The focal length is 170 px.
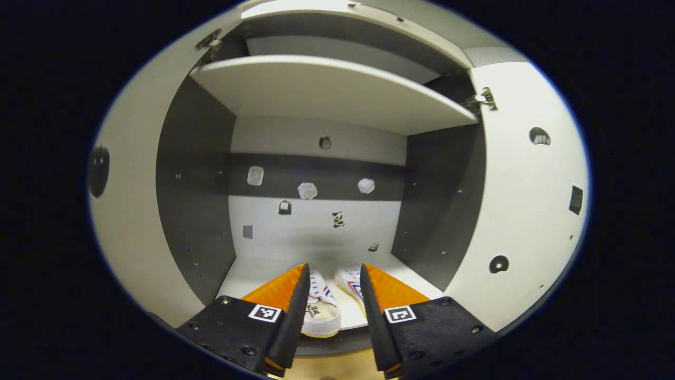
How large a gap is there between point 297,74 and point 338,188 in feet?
1.04

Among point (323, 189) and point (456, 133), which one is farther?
point (323, 189)

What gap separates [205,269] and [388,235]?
1.661 ft

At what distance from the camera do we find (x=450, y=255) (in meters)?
0.29

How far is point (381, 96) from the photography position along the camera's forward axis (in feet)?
0.73

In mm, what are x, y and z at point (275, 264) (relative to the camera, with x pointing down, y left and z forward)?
(232, 177, 418)

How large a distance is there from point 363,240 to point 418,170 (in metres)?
0.28

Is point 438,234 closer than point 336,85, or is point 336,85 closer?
point 336,85

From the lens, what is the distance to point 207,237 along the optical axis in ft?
0.79

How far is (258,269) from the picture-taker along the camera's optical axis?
0.37 metres

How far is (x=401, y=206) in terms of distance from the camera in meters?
0.49

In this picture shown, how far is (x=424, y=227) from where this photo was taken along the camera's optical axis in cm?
39.1

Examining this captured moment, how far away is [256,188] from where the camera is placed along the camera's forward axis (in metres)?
0.38

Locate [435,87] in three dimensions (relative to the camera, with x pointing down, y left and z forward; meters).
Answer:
(-0.319, -0.263, 0.311)

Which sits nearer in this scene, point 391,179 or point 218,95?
point 218,95

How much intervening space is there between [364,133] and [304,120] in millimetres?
157

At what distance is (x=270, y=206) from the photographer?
1.302 feet
